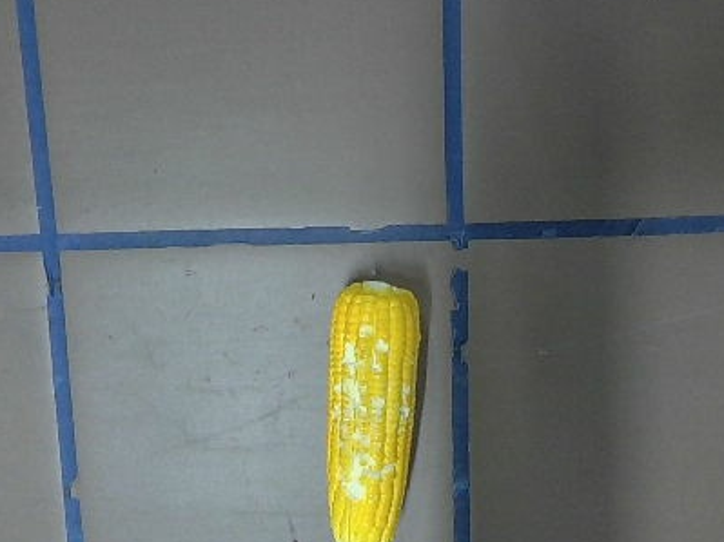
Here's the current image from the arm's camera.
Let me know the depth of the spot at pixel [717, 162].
about 46.8 cm
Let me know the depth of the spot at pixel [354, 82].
about 46.8 cm
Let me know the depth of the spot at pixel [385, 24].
about 46.2 cm
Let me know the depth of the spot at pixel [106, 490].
about 51.1 cm
